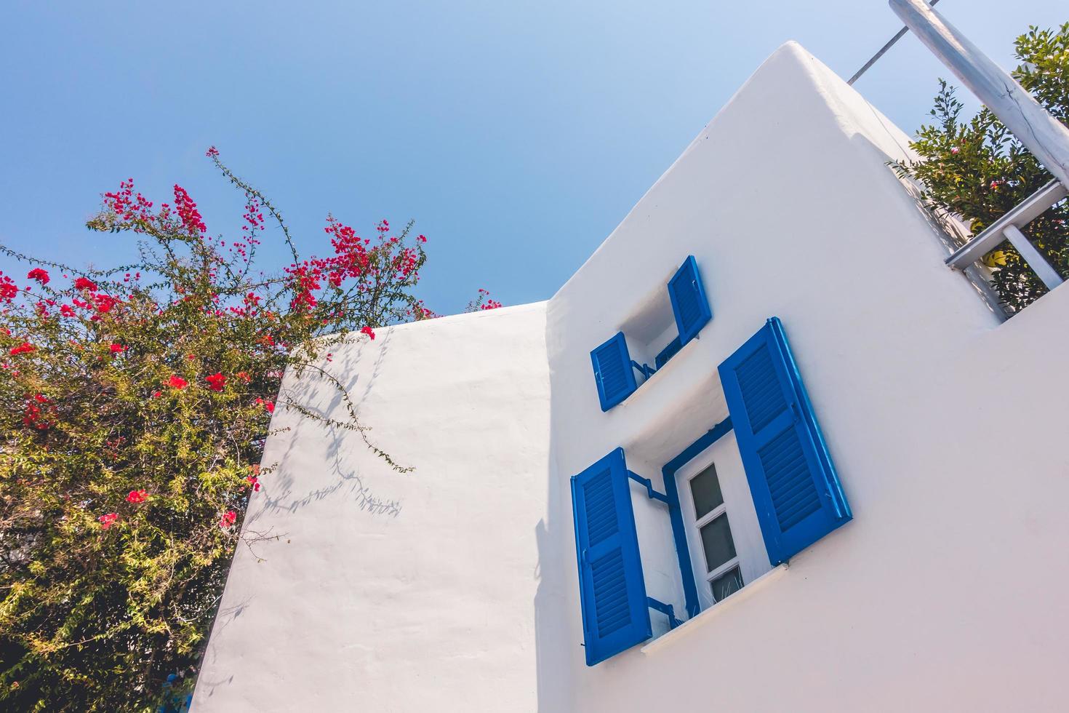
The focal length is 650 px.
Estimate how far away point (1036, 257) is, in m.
2.947
